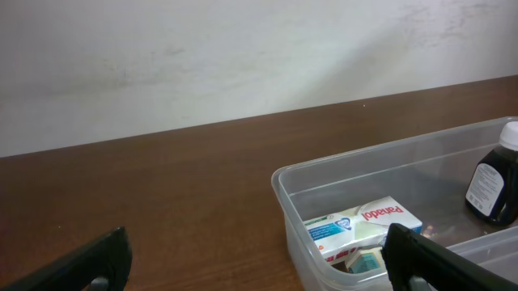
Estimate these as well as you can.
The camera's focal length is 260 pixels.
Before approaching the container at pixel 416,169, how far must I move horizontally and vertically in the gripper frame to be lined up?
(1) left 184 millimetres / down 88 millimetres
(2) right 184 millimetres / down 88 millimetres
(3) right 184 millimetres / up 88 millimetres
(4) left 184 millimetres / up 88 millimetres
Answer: (2)
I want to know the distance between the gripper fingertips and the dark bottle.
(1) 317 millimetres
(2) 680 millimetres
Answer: (1)
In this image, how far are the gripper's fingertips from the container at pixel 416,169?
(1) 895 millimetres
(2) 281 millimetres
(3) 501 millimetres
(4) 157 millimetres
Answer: (2)
